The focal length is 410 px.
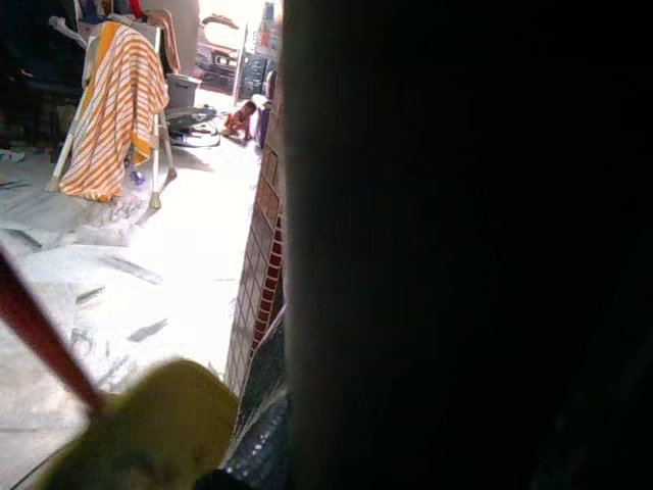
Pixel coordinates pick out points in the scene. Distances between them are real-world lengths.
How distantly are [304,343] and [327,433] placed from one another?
15 mm

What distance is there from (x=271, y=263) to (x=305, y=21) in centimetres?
53.0

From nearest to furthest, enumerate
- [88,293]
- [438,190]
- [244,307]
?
[438,190], [244,307], [88,293]

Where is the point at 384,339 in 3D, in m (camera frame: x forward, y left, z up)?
(0.061, -0.008, -0.015)

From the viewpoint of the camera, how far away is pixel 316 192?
6.1 cm

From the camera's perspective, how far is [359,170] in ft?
0.187

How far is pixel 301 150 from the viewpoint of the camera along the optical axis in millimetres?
61

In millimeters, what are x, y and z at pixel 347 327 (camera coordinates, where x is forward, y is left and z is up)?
(63, -3, -13)

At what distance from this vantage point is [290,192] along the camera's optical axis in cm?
6.5

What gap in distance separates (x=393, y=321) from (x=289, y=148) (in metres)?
0.030

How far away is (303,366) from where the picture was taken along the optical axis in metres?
0.069

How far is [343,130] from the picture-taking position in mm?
56

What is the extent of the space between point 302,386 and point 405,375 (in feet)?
0.060

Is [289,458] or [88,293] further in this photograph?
[88,293]

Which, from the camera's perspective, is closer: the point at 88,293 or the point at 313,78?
the point at 313,78

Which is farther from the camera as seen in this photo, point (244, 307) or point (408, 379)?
point (244, 307)

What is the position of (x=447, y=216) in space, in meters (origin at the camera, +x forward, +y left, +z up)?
(0.055, -0.016, 0.003)

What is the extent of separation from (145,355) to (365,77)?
1280 mm

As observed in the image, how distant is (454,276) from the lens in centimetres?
5.7

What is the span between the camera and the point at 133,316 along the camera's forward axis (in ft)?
4.291

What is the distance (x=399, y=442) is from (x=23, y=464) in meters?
1.087

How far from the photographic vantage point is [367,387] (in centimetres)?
6.4

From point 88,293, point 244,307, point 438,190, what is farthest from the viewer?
point 88,293
